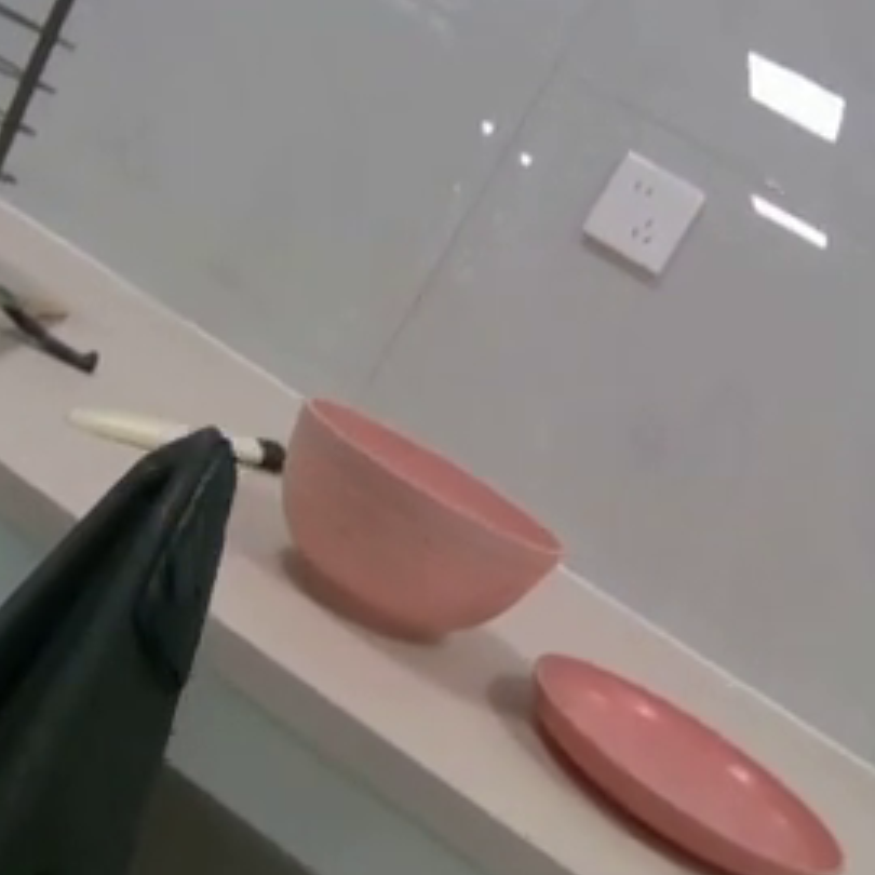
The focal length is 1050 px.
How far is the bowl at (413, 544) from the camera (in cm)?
47.8
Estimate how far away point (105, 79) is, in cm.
110.6
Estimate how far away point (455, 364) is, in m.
1.011
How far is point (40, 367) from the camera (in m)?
0.543
